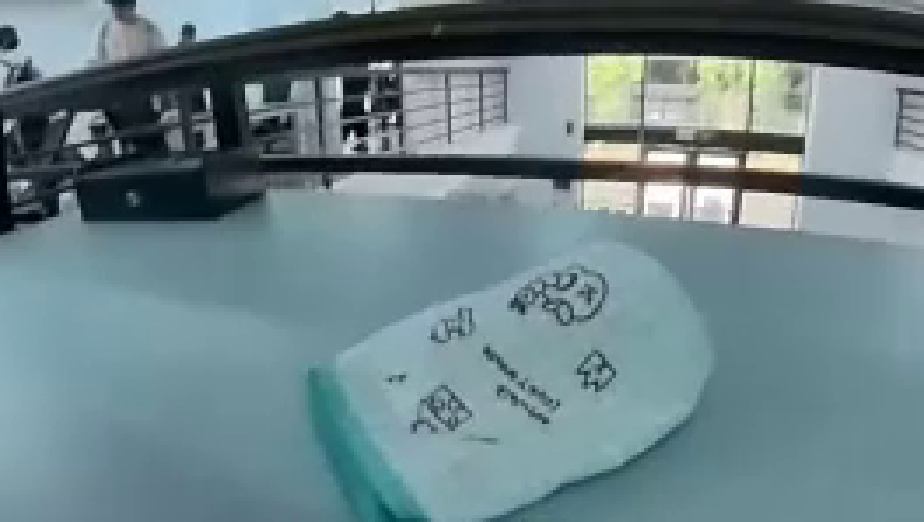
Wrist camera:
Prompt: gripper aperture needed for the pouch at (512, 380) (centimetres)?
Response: Best guess: 10.6 centimetres.

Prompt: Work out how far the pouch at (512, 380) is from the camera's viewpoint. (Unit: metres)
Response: Estimated at 0.246 metres.

